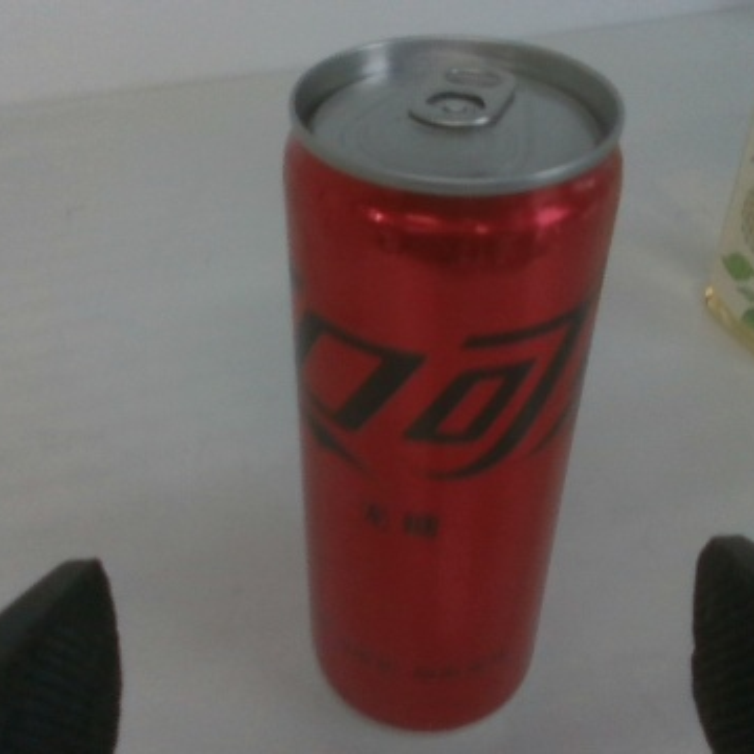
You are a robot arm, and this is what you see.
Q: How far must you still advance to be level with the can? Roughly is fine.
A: about 5 cm
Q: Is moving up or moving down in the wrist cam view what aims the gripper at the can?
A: up
